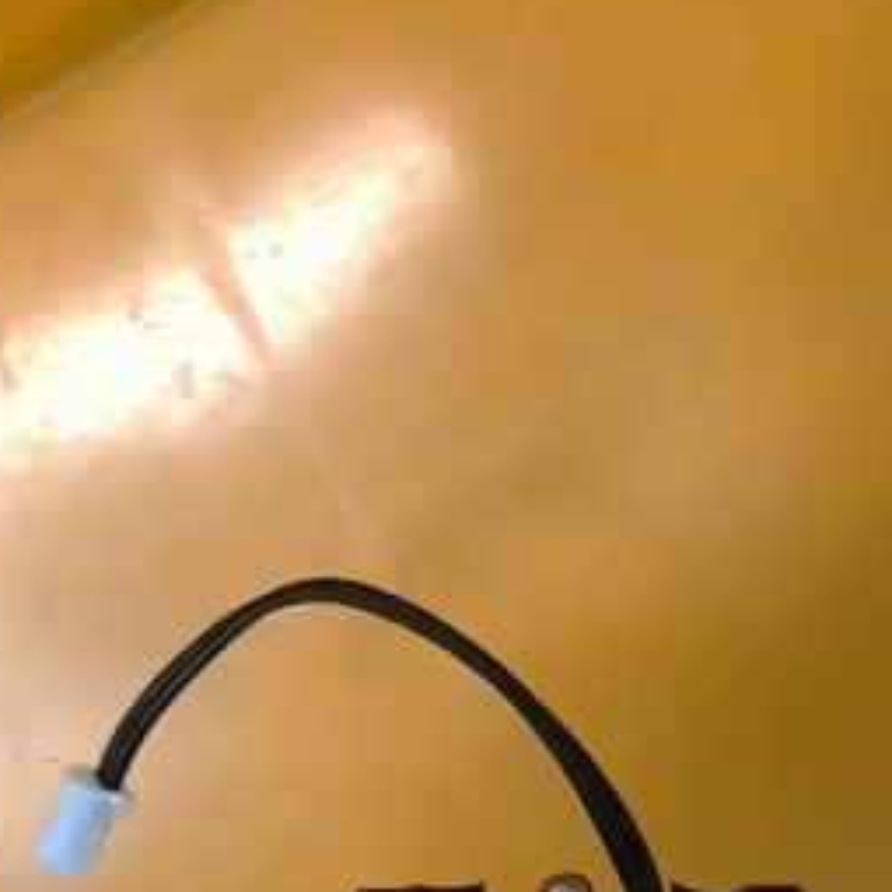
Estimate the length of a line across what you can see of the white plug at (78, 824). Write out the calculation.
Physical size ≈ 1.4 cm
Edges: (52, 868), (103, 784)
Size in the image = sqrt((103 - 52)^2 + (868 - 784)^2) = 98 px
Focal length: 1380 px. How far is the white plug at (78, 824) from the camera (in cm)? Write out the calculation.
Distance from the camera = focal length * physical size / size in the image = 1380 * 1.4 / 98 = 19.7 cm
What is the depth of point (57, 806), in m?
0.183
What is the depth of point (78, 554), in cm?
18.4
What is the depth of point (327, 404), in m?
0.182
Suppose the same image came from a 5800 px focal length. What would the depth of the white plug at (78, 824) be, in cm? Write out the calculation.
Distance from the camera = focal length * physical size / size in the image = 5800 * 1.4 / 98 = 82.9 cm
